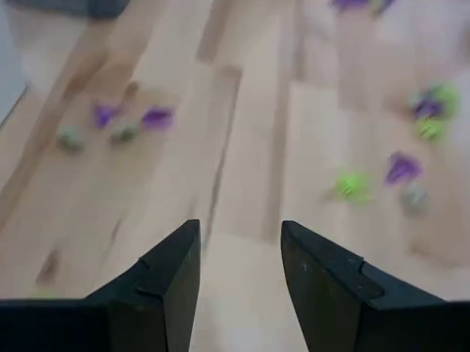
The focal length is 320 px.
Measured sideways from the fingers, the position of the tiny purple trinket at (404, 170) is 13.8 cm to the right.
The straight-line distance between the gripper tips and the small lime-green spider at (352, 184) is 15.2 cm.
The tiny purple trinket at (404, 170) lies ahead of the gripper tips, along the gripper axis, by 13.6 cm.
